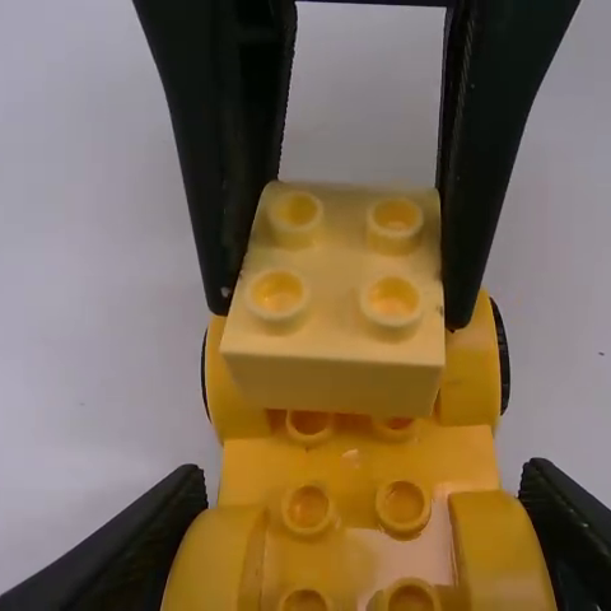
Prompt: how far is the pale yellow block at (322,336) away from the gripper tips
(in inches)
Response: I'd put it at 1.5 in.

